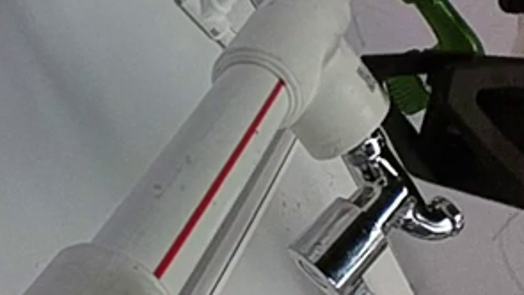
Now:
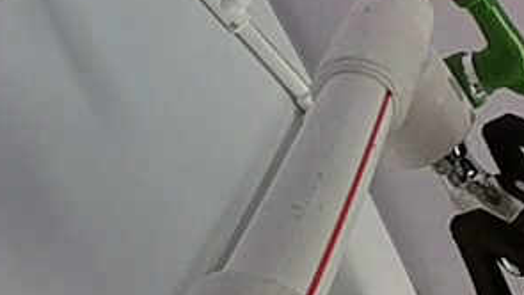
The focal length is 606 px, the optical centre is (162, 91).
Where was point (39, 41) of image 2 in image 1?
[18, 54]
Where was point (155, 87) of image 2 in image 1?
[135, 96]
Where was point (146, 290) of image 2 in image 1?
hidden
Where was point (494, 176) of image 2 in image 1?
moved
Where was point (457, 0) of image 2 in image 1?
out of view
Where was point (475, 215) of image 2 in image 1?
moved
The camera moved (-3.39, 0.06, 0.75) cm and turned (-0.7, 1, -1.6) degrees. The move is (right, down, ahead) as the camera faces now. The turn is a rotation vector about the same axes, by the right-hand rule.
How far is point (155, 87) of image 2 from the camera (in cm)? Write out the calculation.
Match in image 1: (135, 96)
Lens distortion: small
Corrected for the turn = (135, 96) rotated by (0.7, -1, 1.6) degrees = (124, 88)
Parallax in x = 124 - 155 = -31 px
Pixels from centre = 124 - 162 = -38 px
Depth = (focal length * move right - pixels from centre * move ahead) / parallax = (606 * (-3.39) - (-38) * 0.75) / (-31) = (-2054.34 - (-28.5)) / (-31) = -2025.84 / (-31) = 65.3 cm
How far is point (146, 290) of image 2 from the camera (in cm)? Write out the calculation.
Match in image 1: hidden, so can't triangulate
Estimated depth: about 54.8 cm
